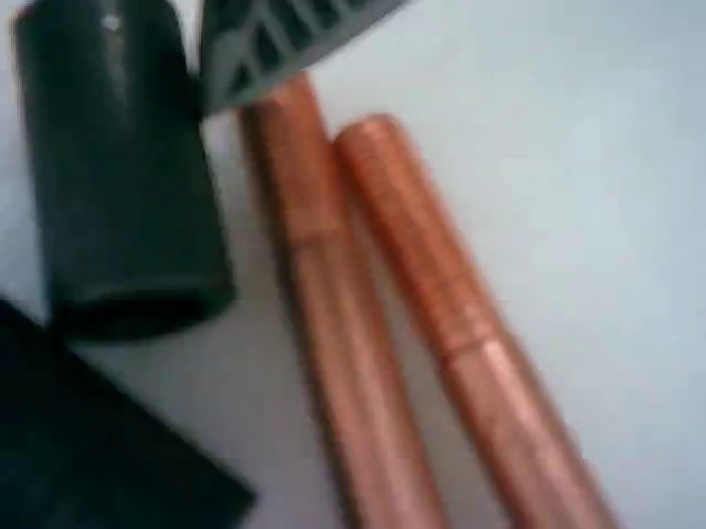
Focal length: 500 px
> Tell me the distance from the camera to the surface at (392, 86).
About 5 in from the camera.
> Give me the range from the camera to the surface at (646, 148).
Its depth is about 6 in.
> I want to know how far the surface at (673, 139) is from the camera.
I'd estimate 6 in.
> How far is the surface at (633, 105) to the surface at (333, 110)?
About 3 in.
